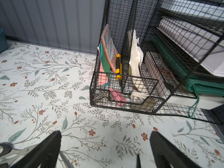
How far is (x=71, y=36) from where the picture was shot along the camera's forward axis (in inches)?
17.13

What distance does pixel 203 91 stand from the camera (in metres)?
0.24

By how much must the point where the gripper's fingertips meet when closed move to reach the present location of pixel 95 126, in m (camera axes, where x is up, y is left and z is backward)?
(-0.050, 0.038, -0.143)

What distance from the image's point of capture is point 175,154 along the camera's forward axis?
6.7cm

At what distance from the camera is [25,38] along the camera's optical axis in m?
0.45

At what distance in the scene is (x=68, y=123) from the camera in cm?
23.1

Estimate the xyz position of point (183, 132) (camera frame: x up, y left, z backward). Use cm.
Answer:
(-12.4, -19.6, -27.1)

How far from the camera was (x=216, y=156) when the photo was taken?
0.802 feet

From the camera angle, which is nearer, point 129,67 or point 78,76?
point 129,67

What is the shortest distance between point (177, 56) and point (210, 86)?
0.363 ft

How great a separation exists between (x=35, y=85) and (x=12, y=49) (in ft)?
0.87

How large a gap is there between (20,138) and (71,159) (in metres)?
0.12

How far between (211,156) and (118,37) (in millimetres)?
463

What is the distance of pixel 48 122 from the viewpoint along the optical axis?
0.22m

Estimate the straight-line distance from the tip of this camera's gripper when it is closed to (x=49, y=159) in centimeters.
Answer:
5.3

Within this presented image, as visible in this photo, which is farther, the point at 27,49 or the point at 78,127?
the point at 27,49

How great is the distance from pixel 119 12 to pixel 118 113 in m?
0.36

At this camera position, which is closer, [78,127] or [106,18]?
[78,127]

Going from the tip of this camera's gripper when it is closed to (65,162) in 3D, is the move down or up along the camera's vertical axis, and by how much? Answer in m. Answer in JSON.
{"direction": "down", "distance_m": 0.094}

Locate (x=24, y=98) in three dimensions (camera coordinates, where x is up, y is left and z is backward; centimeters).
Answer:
(-3.8, 24.6, -25.1)

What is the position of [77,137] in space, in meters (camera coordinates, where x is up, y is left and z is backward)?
(-0.114, 0.079, -0.215)

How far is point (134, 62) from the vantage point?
0.792ft

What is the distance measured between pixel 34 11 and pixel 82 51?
243mm

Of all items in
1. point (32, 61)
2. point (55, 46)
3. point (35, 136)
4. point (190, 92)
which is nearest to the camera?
point (35, 136)

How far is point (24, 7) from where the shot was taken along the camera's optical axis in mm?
369

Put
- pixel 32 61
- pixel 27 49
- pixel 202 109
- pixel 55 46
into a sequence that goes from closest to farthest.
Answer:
1. pixel 202 109
2. pixel 32 61
3. pixel 27 49
4. pixel 55 46

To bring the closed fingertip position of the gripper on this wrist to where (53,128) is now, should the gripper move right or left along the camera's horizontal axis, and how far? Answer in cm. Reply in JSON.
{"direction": "left", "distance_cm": 13.5}
